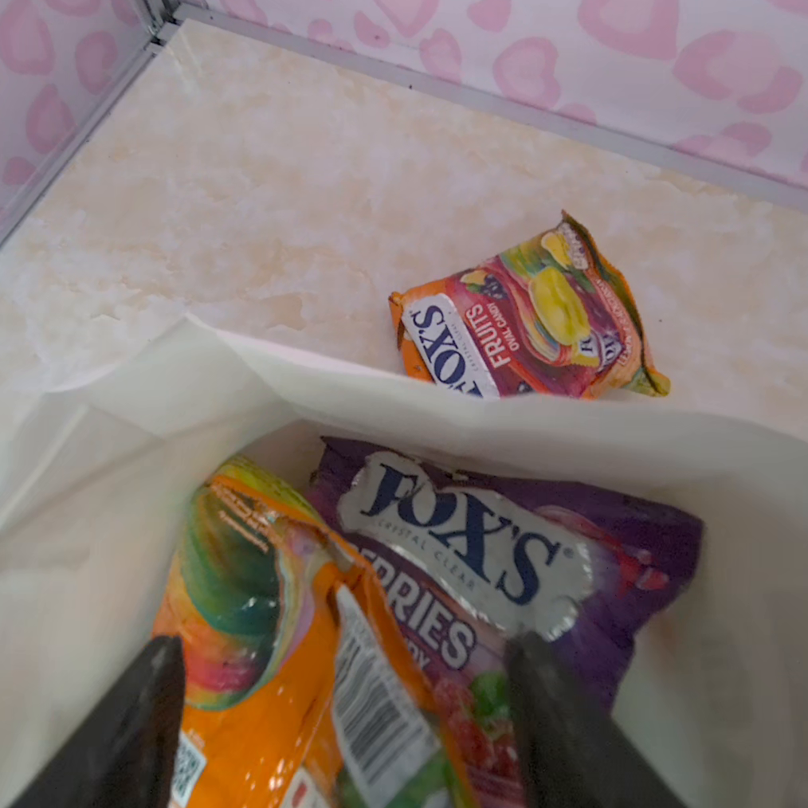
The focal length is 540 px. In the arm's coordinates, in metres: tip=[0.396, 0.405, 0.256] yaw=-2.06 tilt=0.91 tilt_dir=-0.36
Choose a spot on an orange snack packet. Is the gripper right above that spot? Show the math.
Orange snack packet: at (284, 707)
Where the gripper would land: (355, 660)
Offset right in the image ~ -0.020 m
Offset up in the image ~ -0.011 m
Image right, in the arm's axes = (cos(yaw), sin(yaw)) = (cos(-2.06), sin(-2.06)) = (-0.470, -0.883)
Image up, in the arm's axes = (-sin(yaw), cos(yaw)) = (0.883, -0.470)
Move = offset right * image right + offset up * image up = -0.020 * (-0.470, -0.883) + (-0.011) * (0.883, -0.470) = (0.000, 0.023) m
New position = tip + move = (0.396, 0.405) + (0.000, 0.023) = (0.396, 0.428) m
Distance to move = sqrt(0.000**2 + 0.023**2) = 0.023 m
Lined up (within 0.02 m)? 0.023 >= 0.02, so no
